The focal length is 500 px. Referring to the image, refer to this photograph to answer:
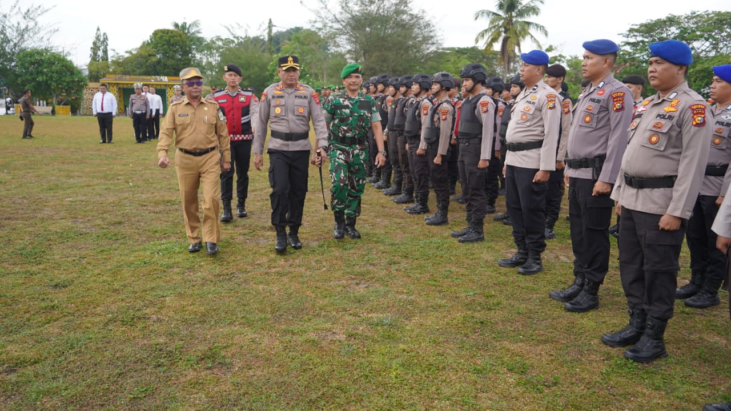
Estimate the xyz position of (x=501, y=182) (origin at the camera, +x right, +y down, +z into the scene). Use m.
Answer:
(2.52, -0.42, 9.28)

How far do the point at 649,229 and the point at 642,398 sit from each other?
1.13 metres

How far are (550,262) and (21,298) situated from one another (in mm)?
5217

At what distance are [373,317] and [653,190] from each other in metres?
2.24

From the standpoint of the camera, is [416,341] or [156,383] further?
[416,341]

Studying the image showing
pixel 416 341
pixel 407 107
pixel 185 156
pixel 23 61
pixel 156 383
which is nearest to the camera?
pixel 156 383

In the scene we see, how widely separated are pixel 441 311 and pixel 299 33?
53.1 meters

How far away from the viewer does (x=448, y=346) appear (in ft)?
11.7

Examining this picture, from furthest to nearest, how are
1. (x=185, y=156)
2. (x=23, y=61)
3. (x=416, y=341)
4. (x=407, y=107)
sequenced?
1. (x=23, y=61)
2. (x=407, y=107)
3. (x=185, y=156)
4. (x=416, y=341)

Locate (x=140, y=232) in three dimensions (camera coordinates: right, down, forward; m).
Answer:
(-2.95, 0.36, 6.57)

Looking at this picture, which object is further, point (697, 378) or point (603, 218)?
point (603, 218)

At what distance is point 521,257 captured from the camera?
215 inches

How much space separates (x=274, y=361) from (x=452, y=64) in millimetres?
41375

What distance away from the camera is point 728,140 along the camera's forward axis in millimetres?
4480

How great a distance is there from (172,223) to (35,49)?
5276 centimetres

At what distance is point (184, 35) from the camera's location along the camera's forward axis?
206 ft

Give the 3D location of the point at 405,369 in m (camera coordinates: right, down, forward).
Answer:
(0.26, 1.06, 3.24)

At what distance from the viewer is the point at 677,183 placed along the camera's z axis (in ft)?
10.9

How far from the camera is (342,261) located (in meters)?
5.55

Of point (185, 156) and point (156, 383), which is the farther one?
point (185, 156)

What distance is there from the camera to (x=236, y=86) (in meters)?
7.09

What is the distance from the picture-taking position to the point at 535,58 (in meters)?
4.96

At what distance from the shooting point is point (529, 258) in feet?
17.3
